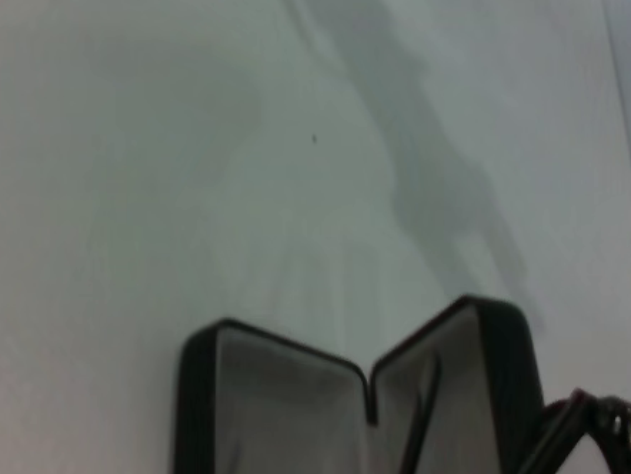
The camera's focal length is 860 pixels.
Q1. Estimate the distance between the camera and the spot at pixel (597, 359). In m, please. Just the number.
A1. 0.418

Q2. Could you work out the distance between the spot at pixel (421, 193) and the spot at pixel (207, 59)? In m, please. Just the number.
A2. 0.113

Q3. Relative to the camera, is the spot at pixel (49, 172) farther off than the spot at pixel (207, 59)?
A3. no

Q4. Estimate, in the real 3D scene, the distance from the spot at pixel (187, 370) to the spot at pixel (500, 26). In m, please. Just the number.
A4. 0.318

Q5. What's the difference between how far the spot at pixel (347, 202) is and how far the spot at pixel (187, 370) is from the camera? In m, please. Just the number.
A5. 0.082

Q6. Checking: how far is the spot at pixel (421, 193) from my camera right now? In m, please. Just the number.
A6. 0.357

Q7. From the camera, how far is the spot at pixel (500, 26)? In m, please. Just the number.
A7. 0.479

